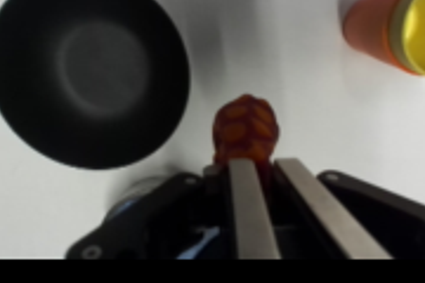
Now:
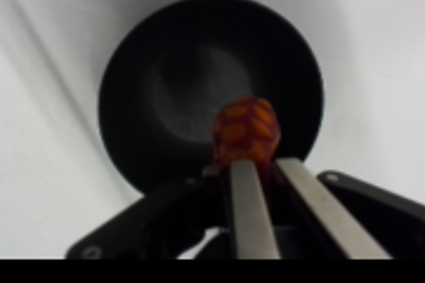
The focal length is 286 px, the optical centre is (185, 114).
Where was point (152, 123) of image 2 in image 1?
[56, 81]
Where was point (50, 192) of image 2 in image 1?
out of view
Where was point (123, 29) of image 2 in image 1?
out of view
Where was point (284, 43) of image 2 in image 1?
[166, 30]
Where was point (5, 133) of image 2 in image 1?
out of view
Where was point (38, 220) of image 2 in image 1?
out of view
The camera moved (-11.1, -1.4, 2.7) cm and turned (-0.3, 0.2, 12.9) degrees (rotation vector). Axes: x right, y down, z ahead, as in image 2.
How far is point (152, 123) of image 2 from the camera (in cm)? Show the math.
Match in image 1: (56, 81)
Lens distortion: small
Corrected for the turn = (56, 81) rotated by (0.3, -0.2, -12.9) degrees = (50, 109)
Parallax in x = 50 - 152 = -102 px
Pixels from centre = 50 - 185 = -135 px
Depth = (focal length * move right - pixels from centre * move ahead) / parallax = (286 * (-11.1) - (-135) * 2.7) / (-102) = (-3174.6 - (-364.5)) / (-102) = -2810.1 / (-102) = 27.6 cm
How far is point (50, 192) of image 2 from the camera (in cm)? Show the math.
Match in image 1: out of view, so can't triangulate
Estimated depth: about 29.7 cm
